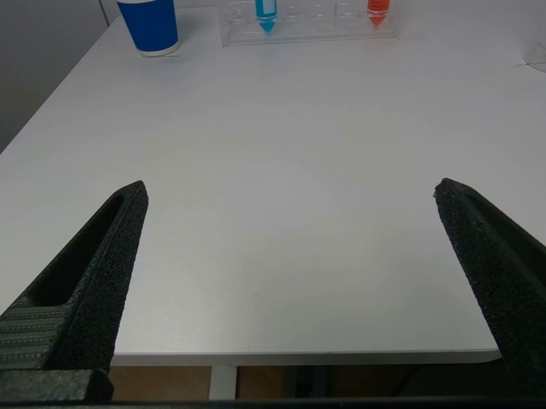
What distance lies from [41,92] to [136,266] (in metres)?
0.733

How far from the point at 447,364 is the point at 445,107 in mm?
262

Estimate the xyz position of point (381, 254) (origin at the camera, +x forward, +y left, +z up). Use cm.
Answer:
(25.9, -7.6, -3.5)

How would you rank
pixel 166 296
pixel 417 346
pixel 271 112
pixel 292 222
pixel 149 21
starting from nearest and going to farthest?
pixel 417 346, pixel 166 296, pixel 292 222, pixel 271 112, pixel 149 21

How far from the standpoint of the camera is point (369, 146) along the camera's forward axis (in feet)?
1.131

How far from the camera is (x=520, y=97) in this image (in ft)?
1.270

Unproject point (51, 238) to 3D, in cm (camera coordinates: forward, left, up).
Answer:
(28.7, 17.6, -2.7)

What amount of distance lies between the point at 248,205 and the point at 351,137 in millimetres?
128

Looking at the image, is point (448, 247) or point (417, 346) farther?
point (448, 247)

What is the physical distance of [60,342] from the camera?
68mm

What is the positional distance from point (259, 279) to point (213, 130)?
187 mm

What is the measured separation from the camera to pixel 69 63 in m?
0.741

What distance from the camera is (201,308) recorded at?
9.39 inches

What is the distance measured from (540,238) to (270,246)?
0.632 feet

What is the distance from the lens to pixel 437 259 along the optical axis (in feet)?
0.832

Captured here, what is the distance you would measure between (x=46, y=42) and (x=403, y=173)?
2.430 ft

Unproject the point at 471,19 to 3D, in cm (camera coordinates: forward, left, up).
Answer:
(52.2, -28.4, 26.4)

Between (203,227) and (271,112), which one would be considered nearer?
(203,227)

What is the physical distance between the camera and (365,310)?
0.231 m

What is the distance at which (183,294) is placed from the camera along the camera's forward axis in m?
0.246

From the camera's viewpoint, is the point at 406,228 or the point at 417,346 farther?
the point at 406,228

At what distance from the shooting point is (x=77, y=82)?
1.526ft

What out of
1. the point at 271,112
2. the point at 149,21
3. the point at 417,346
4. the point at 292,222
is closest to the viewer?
the point at 417,346
